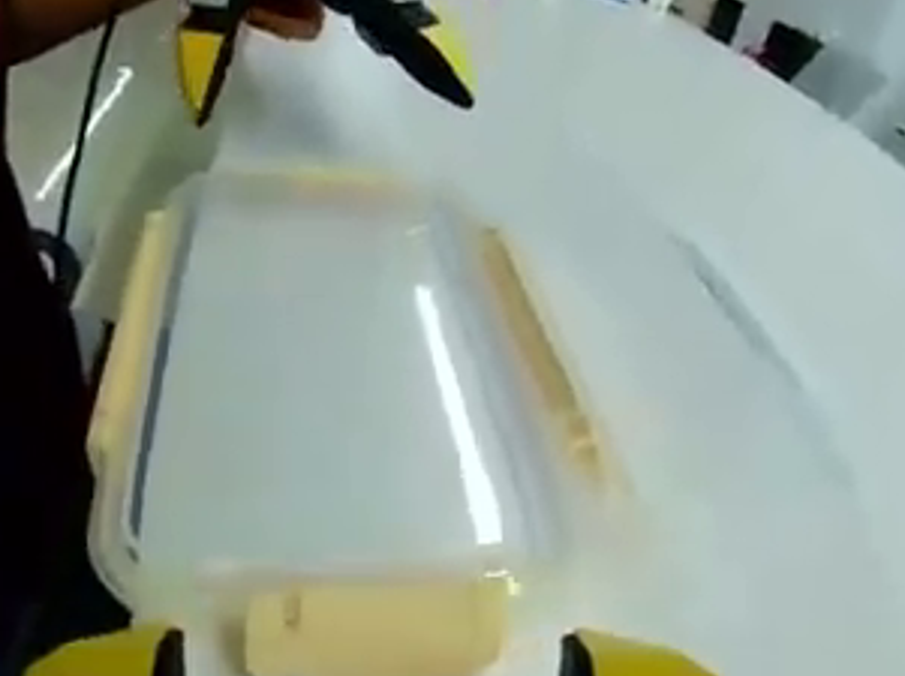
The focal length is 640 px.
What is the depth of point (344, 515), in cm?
17.4
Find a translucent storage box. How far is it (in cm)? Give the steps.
Location: (344, 443)
Edges: (107, 377), (580, 495)
Span in the image = √((580 - 107)² + (495 - 377)²) = 487 px
Physical span ≈ 15.5 cm
Depth = focal length · physical span / span in the image = 640 · 15.5 / 487 = 20.4 cm
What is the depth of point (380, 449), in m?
0.194
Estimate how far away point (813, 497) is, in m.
0.206
